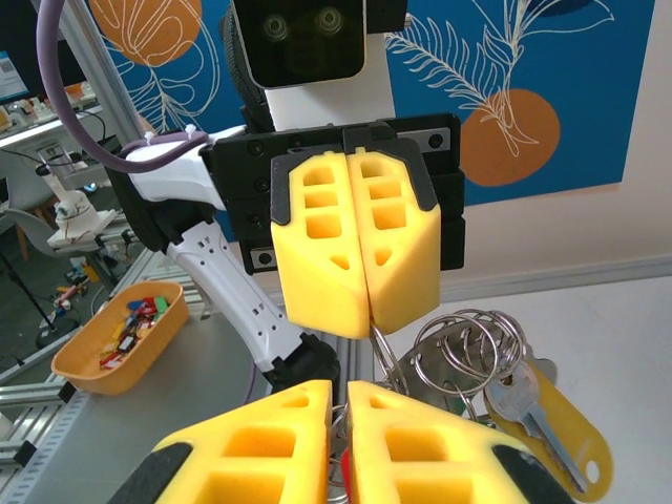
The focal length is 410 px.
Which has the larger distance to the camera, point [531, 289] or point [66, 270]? Point [66, 270].
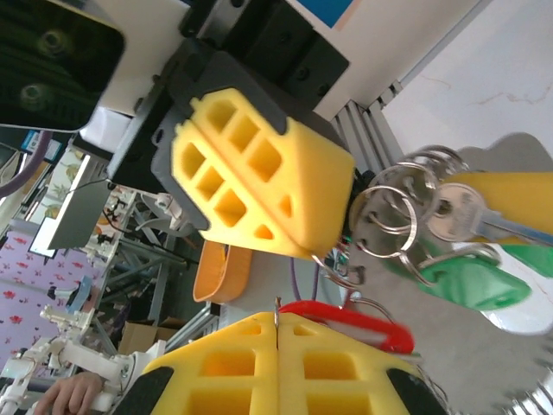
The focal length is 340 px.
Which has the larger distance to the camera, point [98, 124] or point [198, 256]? Point [198, 256].
